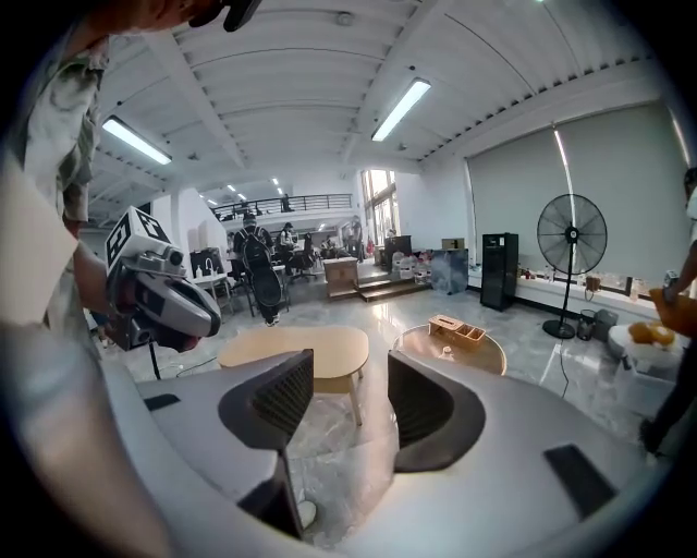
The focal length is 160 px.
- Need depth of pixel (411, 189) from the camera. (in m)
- around 4.30 m
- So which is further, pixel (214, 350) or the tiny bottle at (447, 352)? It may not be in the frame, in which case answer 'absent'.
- pixel (214, 350)
